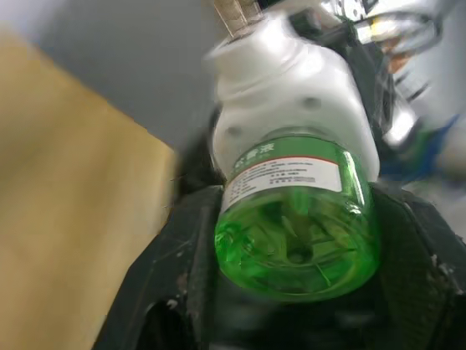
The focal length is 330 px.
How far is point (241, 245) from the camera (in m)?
0.081
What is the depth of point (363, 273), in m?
0.082
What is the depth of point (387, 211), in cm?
7.9
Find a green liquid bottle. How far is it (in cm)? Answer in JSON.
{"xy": [298, 236], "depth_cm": 7.8}
